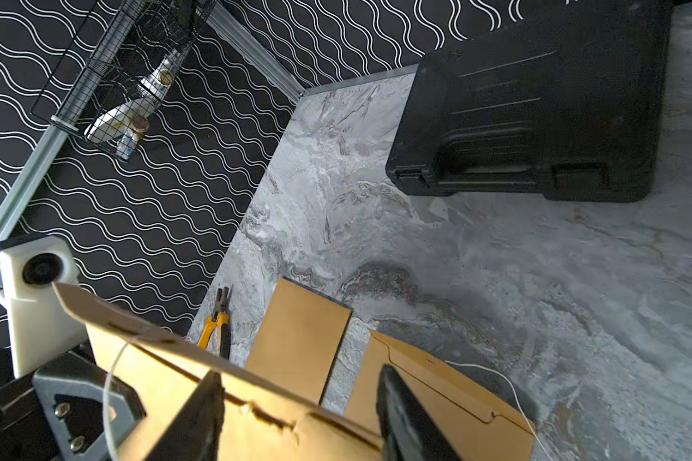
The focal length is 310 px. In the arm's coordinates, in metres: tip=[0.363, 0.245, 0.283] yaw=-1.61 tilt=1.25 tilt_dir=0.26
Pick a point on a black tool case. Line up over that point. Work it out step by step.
Black tool case: pixel (532, 110)
Spot straight below the gripper: (527, 443)
Gap right in the image ≈ 0.116 m
Gap up in the image ≈ 0.241 m
Image right, in the arm's axes = (cos(yaw), sin(yaw)) = (cos(-1.61), sin(-1.61)) = (-0.039, -0.999)
Image up, in the arm's axes = (-sin(yaw), cos(yaw)) = (0.999, -0.039)
Move = gap right × image right + gap up × image up = 0.116 × (-0.039, -0.999) + 0.241 × (0.999, -0.039) = (0.236, -0.125) m
Goal = tip + move = (0.363, 0.245) + (0.236, -0.125) = (0.599, 0.120) m
Length of the move = √(0.236² + (-0.125)²) = 0.267 m
Lined up already (within 0.02 m)? 0.267 ≥ 0.02, so no
